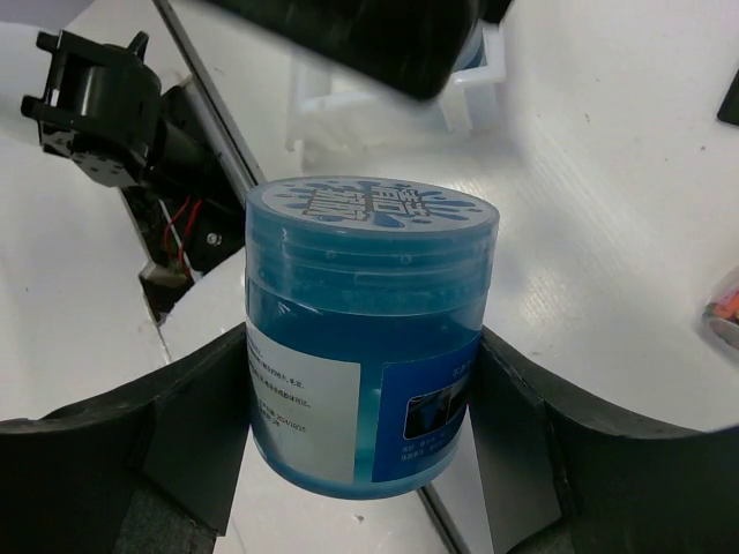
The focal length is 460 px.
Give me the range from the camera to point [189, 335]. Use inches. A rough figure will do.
Its depth is about 16 inches.
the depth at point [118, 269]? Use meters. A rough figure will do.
0.45 meters.
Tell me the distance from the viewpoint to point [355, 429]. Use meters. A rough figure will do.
It's about 0.10 meters away.
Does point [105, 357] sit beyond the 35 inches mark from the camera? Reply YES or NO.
NO
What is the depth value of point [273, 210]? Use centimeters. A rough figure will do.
Estimated at 9 centimeters.
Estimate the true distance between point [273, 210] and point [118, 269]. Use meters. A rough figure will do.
Roughly 0.42 meters.
